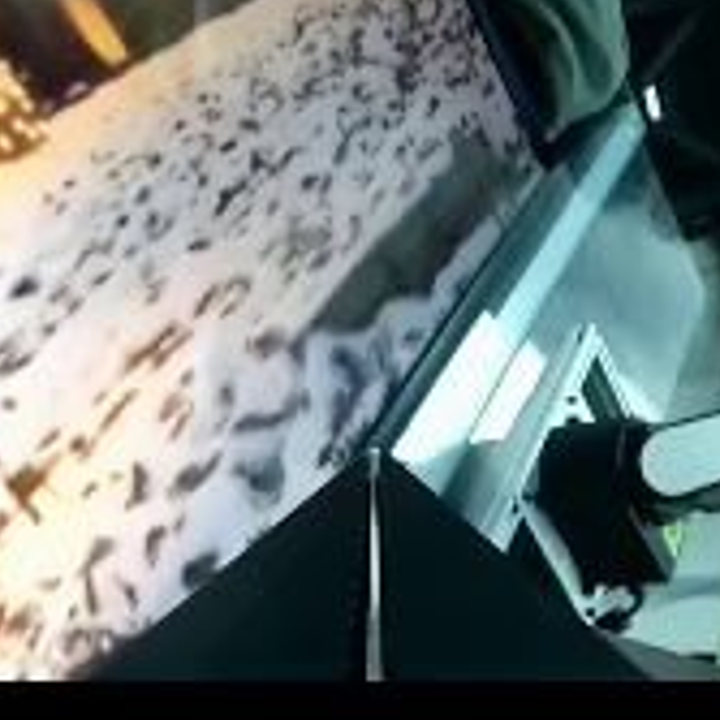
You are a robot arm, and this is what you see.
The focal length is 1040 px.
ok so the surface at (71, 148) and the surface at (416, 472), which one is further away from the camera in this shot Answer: the surface at (416, 472)
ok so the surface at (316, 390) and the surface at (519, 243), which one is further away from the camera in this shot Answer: the surface at (519, 243)
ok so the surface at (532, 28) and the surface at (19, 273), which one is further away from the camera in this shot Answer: the surface at (532, 28)
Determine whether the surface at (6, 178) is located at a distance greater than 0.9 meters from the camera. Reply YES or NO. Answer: NO
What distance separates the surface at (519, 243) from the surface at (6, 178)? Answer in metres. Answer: 0.53 meters
